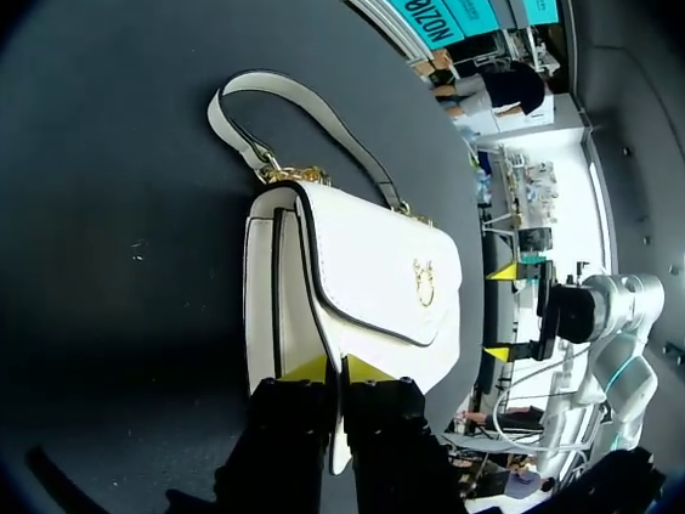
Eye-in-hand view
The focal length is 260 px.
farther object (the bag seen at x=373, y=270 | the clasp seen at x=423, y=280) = clasp
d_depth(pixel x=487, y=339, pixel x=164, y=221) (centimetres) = 80.7
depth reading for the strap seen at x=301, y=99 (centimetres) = 17.2
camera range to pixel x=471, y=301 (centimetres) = 50.4
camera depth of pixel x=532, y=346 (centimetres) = 26.5
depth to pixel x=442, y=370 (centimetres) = 19.9
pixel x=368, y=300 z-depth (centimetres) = 11.8
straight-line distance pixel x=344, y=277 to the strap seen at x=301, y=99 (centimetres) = 15.0
